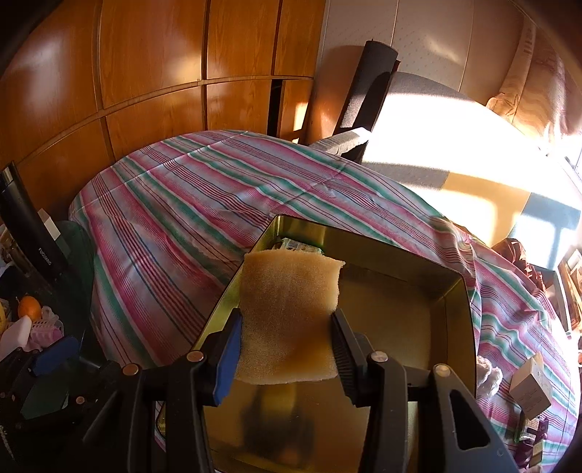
> How much deeper does the surface at (342,82) sit in the image than the surface at (454,308)? Answer in m. A rough figure will do.
0.72 m
> what is distance of the surface at (290,91) to the camera
Answer in m. A rough figure will do.
0.91 m
> Tell me the distance between the camera and the surface at (401,230). Answer in m. A rough figure will do.
0.37 m
